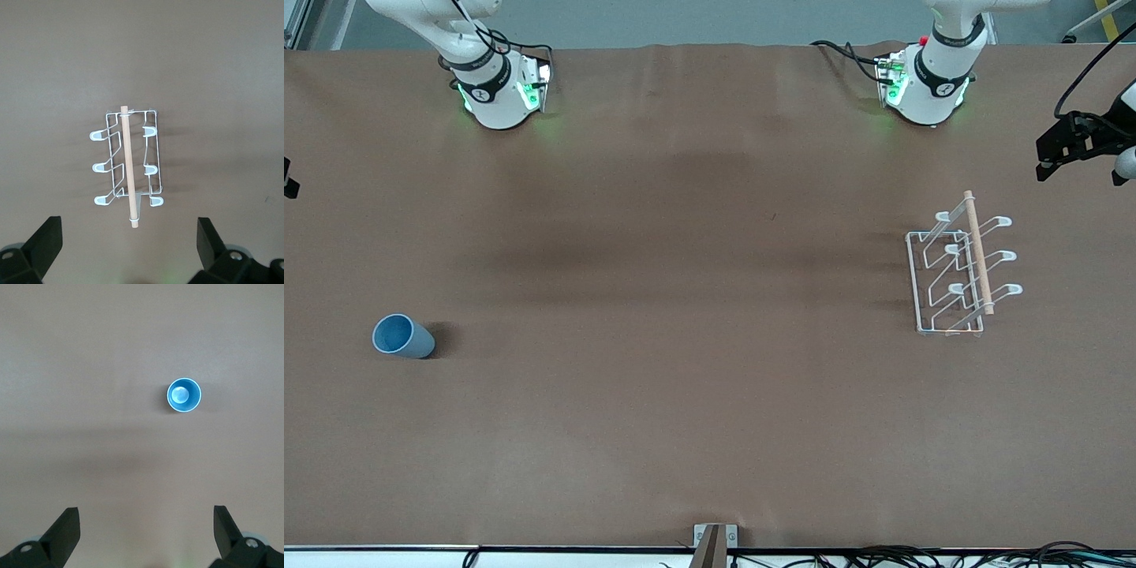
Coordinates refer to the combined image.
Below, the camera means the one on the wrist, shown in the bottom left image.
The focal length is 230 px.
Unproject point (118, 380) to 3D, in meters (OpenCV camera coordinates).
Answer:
(-0.063, -0.124, 0.637)

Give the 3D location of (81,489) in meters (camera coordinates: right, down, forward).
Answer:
(-0.178, 0.186, 0.691)

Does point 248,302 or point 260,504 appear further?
point 260,504

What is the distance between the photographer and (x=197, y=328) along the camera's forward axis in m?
0.598

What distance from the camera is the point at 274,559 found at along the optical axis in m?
0.095

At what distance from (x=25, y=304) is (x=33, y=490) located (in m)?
0.520

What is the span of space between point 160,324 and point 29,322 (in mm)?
350

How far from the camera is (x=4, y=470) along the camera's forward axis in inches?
27.69

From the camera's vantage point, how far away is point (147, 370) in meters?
0.627

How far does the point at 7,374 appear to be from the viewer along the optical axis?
0.662 m

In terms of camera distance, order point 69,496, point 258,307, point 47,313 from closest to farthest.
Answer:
point 258,307, point 47,313, point 69,496

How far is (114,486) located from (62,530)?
56.7 cm

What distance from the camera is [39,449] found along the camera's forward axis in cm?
68.4

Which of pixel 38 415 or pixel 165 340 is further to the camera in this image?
pixel 38 415

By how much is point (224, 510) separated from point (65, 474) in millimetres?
621

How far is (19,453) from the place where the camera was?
69.2 cm

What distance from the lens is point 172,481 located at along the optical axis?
26.14 inches
